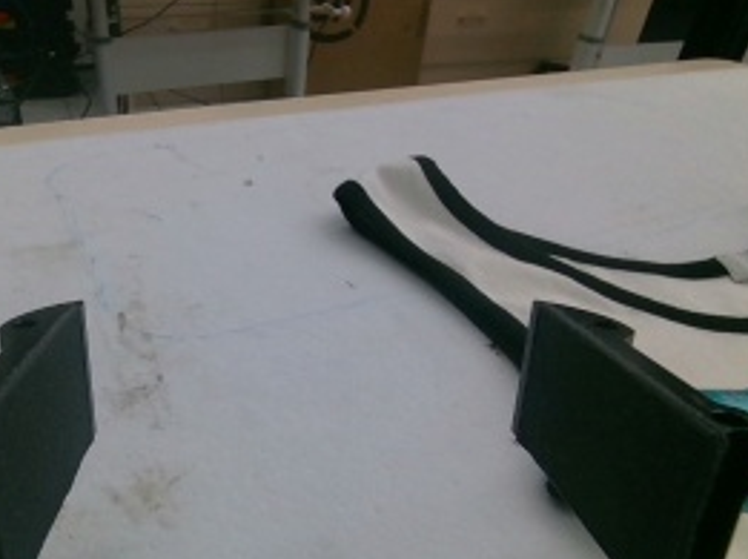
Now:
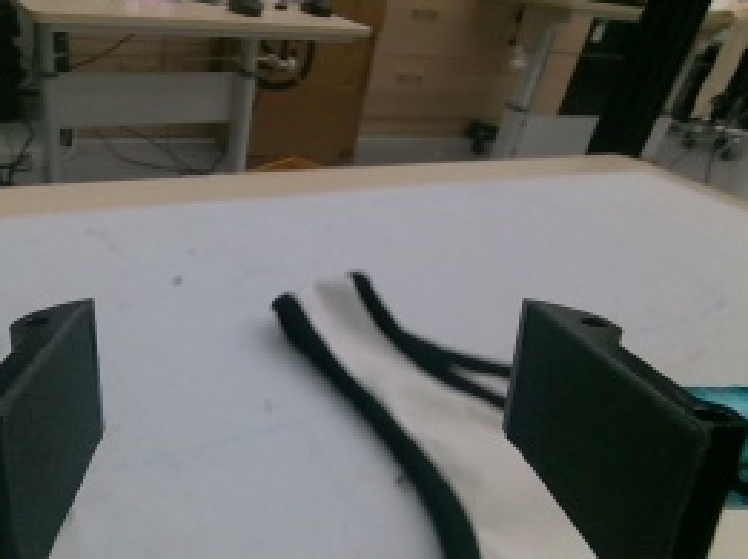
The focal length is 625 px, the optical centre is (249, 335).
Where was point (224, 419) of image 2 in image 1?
[305, 296]
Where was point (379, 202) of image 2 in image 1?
[450, 108]
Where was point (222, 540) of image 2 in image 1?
[310, 397]
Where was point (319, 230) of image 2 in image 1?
[389, 135]
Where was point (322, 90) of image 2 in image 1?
[378, 38]
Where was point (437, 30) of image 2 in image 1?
out of view
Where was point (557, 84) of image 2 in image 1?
[635, 12]
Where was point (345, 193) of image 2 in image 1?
[413, 103]
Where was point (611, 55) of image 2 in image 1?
out of view
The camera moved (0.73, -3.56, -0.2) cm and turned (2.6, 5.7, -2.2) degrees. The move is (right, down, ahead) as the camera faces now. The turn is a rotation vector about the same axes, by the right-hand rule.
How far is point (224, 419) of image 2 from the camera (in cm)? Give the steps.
Same point in image 1: (305, 296)
Lens distortion: small
Corrected for the turn = (305, 296) rotated by (-2.6, -5.7, 2.2) degrees = (244, 326)
Shift in y = 326 - 419 = -93 px
Pixels from centre = 326 - 335 = -9 px
Depth = (focal length · move down - pixels from centre · move ahead) / shift = (625 · (-3.56) - (-9) · (-0.2)) / (-93) = (-2225 - 1.8) / (-93) = -2226.8 / (-93) = 23.9 cm
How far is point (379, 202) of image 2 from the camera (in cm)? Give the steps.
Same point in image 1: (450, 108)
Lens distortion: small
Corrected for the turn = (450, 108) rotated by (-2.6, -5.7, 2.2) degrees = (388, 152)
Shift in y = 152 - 202 = -50 px
Pixels from centre = 152 - 335 = -183 px
Depth = (focal length · move down - pixels from centre · move ahead) / shift = (625 · (-3.56) - (-183) · (-0.2)) / (-50) = (-2225 - 36.6) / (-50) = -2261.6 / (-50) = 45.2 cm
